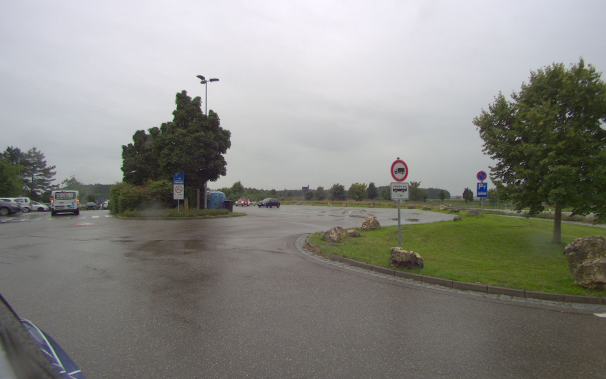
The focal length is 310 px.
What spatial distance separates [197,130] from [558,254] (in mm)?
18401

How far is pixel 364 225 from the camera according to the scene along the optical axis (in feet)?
42.0

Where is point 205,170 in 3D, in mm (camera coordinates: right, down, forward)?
(-6002, -1154, 20356)

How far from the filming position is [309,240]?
996 cm

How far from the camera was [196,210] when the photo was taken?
2429 centimetres

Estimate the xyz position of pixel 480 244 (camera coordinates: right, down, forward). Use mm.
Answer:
(5861, 1741, 10126)

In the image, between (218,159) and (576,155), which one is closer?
(576,155)

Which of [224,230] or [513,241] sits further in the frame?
[224,230]

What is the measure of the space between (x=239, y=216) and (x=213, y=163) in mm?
4035

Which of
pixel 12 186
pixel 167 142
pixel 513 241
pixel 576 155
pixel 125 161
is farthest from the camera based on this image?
pixel 12 186

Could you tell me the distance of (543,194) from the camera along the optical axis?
9306 mm

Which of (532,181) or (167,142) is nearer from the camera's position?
(532,181)

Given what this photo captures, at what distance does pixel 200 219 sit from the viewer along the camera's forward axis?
62.0 ft

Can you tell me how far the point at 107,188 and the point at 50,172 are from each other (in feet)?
170

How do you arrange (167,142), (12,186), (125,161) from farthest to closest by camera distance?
(12,186) → (125,161) → (167,142)

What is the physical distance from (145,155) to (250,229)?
1877 centimetres

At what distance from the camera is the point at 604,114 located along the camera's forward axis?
28.8 ft

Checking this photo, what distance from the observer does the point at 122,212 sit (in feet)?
71.3

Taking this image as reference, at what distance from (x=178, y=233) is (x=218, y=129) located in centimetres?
978

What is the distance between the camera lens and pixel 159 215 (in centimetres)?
1912

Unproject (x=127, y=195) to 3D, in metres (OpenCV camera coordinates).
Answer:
(-11.79, 0.51, 21.70)

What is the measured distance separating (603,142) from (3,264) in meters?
15.2

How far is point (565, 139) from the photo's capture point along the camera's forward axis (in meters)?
9.44
